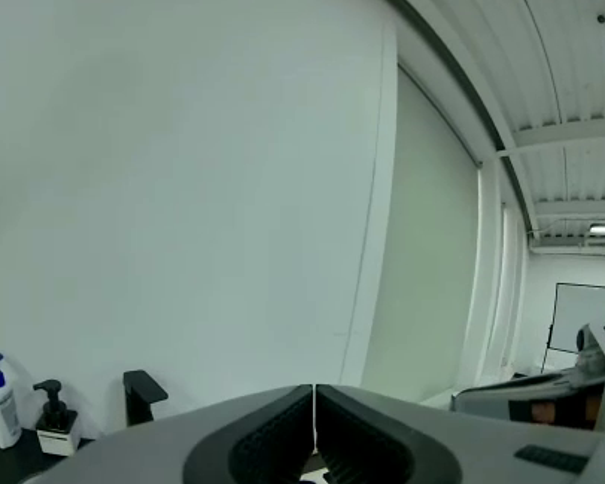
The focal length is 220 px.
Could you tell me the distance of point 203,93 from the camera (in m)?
0.43

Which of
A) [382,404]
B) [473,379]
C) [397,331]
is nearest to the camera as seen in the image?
[382,404]

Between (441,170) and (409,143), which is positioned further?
(441,170)

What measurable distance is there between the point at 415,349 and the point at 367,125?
3.441ft

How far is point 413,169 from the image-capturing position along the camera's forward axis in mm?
1067

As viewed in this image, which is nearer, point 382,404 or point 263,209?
point 382,404

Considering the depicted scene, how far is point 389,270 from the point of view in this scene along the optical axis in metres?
0.90

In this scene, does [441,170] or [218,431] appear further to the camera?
[441,170]

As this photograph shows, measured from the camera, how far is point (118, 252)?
0.33 m

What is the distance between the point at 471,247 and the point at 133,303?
1.97m

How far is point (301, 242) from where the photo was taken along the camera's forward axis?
0.53 meters

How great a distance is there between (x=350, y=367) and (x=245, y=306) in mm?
370

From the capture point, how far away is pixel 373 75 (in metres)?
0.74

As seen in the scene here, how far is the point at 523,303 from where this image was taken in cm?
225.0

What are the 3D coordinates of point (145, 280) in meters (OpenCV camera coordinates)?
(-0.279, 0.061, 0.352)

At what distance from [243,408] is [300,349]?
471mm

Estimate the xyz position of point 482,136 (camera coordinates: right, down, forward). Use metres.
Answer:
(1.449, -0.927, 1.496)

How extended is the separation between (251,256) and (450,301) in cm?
135.2

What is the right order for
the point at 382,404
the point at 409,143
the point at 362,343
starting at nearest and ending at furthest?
1. the point at 382,404
2. the point at 362,343
3. the point at 409,143

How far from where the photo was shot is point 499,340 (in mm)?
1703

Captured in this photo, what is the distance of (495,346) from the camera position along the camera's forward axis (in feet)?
5.58

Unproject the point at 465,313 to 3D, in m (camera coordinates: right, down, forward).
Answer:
(1.226, 0.506, 1.388)

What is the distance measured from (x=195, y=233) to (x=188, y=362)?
25.1 cm
